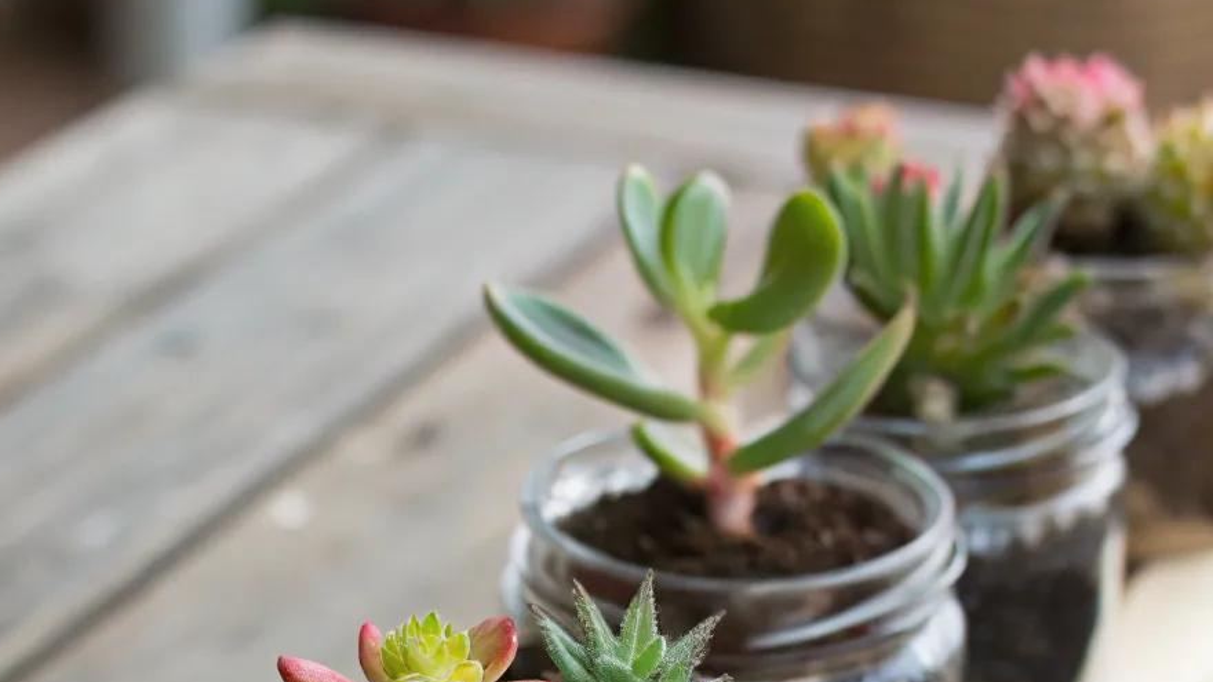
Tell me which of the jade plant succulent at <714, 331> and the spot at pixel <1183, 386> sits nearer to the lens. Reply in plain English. Of the jade plant succulent at <714, 331> and the spot at pixel <1183, 386>, the one in front from the camera's view is the jade plant succulent at <714, 331>.
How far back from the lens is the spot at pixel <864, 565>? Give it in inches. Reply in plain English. The spot at pixel <864, 565> has a depth from the camera of 28.7 in.
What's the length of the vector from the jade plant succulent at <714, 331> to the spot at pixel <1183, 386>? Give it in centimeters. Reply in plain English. distance from the jade plant succulent at <714, 331> to the spot at pixel <1183, 386> is roughly 18.1 cm
